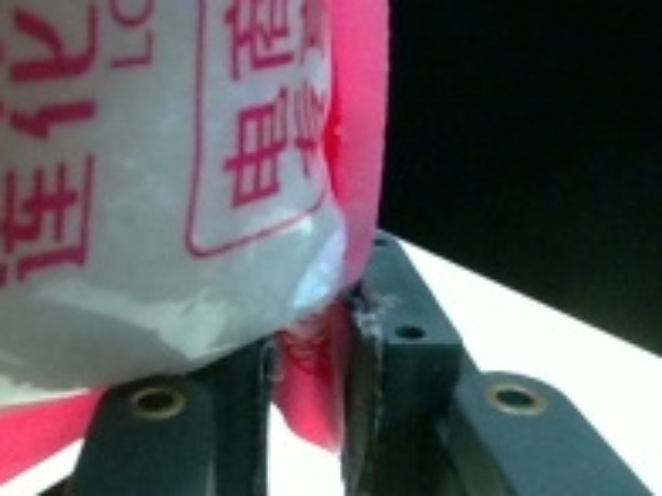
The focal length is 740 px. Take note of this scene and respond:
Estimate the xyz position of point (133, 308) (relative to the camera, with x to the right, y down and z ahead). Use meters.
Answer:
(-0.019, 0.006, 0.068)

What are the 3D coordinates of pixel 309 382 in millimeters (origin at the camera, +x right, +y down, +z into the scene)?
(-3, 17, 92)

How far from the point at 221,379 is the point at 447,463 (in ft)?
0.08

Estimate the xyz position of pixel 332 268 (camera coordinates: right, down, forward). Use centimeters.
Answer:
(0.0, 0.2, 8.2)

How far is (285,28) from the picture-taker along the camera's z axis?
66 mm

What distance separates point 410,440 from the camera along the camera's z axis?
0.265ft

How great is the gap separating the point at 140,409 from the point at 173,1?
39 millimetres

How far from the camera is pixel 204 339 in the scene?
0.248ft

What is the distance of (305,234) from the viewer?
0.08m

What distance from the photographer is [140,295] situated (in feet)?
0.22

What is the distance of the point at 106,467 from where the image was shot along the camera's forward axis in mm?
61

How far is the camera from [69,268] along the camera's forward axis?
6.1 cm

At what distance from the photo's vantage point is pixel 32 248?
5.8 cm

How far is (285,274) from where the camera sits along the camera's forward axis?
0.08 metres

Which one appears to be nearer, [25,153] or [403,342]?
[25,153]

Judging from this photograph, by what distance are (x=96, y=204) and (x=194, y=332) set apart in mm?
20

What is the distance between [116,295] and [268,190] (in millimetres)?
18

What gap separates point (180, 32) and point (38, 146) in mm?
15

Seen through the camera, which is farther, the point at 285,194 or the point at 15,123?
the point at 285,194

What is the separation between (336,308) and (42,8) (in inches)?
1.96
